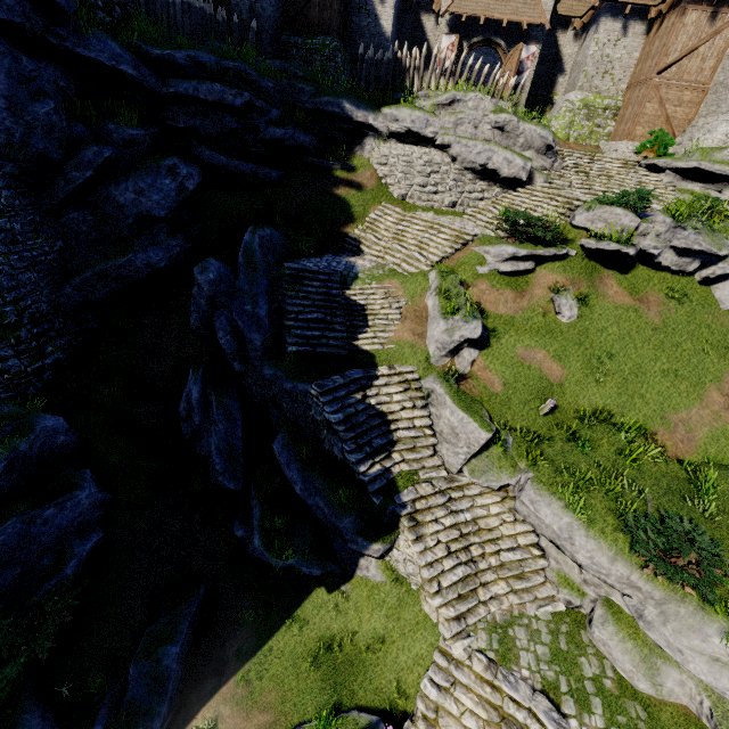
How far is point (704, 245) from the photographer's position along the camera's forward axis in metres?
13.5

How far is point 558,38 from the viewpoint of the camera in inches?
945

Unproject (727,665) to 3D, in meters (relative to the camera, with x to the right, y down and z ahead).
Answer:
(7.53, 6.26, 7.57)

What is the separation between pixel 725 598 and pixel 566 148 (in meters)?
24.0

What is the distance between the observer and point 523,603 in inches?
399

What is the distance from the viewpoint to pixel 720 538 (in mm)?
9250

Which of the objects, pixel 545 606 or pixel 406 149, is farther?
pixel 406 149

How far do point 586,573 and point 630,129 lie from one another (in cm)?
2414

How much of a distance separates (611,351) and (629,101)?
18.5m

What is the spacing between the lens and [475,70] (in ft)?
63.1

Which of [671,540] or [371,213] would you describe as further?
[371,213]

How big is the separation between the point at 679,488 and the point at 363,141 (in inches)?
759

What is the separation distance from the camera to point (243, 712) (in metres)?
9.37

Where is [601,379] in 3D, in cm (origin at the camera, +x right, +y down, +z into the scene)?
(847, 55, 1300)

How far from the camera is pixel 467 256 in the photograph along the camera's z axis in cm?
1527

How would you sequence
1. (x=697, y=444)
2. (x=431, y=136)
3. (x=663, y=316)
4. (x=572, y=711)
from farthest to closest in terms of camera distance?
1. (x=431, y=136)
2. (x=663, y=316)
3. (x=697, y=444)
4. (x=572, y=711)

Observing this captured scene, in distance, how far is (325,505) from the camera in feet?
35.2

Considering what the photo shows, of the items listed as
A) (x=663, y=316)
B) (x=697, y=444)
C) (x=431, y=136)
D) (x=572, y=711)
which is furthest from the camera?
(x=431, y=136)

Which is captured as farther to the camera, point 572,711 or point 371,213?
point 371,213

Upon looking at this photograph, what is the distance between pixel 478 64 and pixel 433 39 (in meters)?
9.01

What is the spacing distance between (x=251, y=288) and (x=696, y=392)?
1636 centimetres

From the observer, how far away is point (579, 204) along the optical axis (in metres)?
15.0

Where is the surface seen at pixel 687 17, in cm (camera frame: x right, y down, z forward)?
(1642, -1763, 1853)
